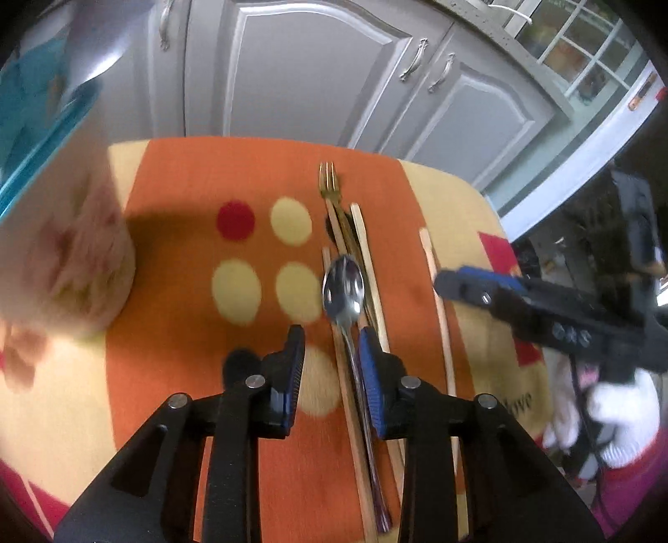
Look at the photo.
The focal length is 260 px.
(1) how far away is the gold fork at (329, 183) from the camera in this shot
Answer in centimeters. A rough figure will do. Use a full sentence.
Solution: Looking through the camera, the gold fork at (329, 183) is about 21 cm away.
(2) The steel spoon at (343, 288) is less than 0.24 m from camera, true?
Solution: yep
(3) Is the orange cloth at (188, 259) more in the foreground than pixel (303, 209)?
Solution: yep
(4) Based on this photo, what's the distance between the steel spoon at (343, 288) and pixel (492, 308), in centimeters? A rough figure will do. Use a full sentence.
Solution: Taking depth into account, the steel spoon at (343, 288) and pixel (492, 308) are 9 cm apart.
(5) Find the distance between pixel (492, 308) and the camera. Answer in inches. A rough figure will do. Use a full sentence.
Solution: Measured from the camera, pixel (492, 308) is 5 in away.
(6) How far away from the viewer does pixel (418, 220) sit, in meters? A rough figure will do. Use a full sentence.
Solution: Pixel (418, 220) appears at a camera distance of 0.23 m.
